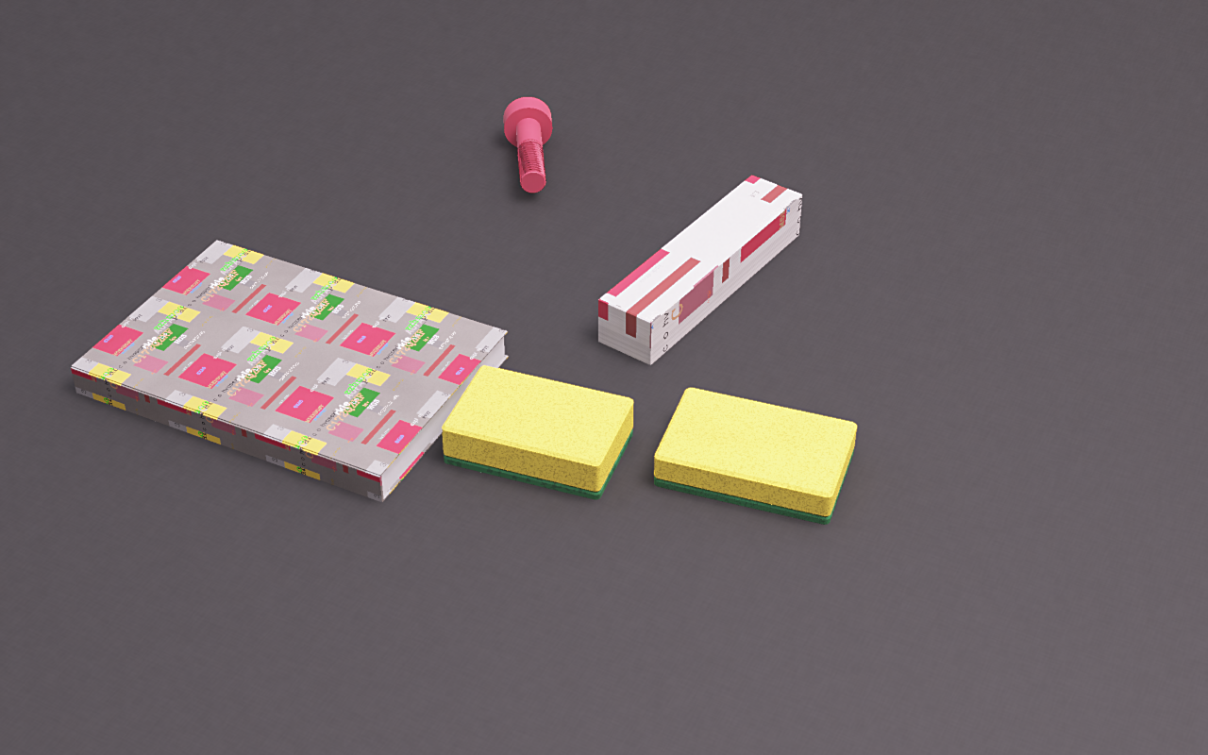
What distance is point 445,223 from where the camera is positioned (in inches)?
54.32

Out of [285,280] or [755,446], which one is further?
[285,280]

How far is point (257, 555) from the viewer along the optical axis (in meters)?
1.10

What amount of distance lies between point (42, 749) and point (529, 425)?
347 millimetres

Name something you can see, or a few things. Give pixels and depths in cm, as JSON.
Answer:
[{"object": "box", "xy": [698, 269], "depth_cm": 127.1}, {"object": "bolt", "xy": [528, 139], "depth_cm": 141.8}]

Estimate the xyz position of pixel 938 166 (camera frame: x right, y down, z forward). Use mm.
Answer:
(262, -165, 1444)

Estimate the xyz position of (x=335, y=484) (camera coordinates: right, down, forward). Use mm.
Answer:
(-168, 67, 1152)

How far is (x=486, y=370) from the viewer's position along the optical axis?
1.19 metres

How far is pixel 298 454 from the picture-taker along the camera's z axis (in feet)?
3.78

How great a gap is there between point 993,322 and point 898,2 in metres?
0.47

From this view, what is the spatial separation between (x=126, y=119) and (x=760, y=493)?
667 millimetres

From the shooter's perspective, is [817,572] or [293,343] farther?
[293,343]

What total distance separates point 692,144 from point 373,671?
0.59m

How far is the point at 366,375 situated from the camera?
1203 millimetres

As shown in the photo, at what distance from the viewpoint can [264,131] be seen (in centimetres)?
147.9

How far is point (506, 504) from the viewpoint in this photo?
3.742 ft

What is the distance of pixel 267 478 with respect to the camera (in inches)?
45.61

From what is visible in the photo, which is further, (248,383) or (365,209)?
(365,209)
